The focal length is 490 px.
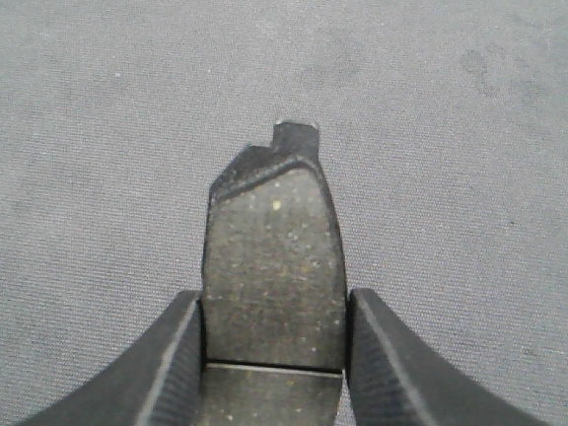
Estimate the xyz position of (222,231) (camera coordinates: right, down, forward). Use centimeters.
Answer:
(-1.4, 0.4, 11.0)

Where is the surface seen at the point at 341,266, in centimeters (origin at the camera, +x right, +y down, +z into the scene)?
(1.4, 1.3, 11.8)

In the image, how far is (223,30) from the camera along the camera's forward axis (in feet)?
1.310

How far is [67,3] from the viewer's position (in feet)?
1.364

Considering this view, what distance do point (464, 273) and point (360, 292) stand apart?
21.8 centimetres

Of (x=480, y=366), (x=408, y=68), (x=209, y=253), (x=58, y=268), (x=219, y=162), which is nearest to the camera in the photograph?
(x=209, y=253)

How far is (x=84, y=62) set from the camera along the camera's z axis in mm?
388

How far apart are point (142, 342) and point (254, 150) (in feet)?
0.176

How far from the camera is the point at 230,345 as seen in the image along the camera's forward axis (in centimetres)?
11.6

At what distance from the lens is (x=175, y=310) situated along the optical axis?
105 mm

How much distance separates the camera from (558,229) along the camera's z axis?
0.321m

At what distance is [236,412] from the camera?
119 millimetres

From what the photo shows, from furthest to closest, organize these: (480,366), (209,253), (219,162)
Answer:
(219,162)
(480,366)
(209,253)

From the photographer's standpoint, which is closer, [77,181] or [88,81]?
[77,181]

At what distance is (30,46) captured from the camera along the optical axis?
397 mm

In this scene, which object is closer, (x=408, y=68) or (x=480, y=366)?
(x=480, y=366)

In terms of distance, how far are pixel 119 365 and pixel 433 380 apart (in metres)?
0.051

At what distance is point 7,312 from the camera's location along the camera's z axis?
307 millimetres

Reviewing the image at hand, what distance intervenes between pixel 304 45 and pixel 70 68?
187mm

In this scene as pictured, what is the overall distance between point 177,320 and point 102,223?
0.252m

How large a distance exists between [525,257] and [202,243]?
20.6cm

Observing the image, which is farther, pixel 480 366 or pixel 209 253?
pixel 480 366

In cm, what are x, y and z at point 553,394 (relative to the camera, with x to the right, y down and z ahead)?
(15.1, 10.2, 28.1)
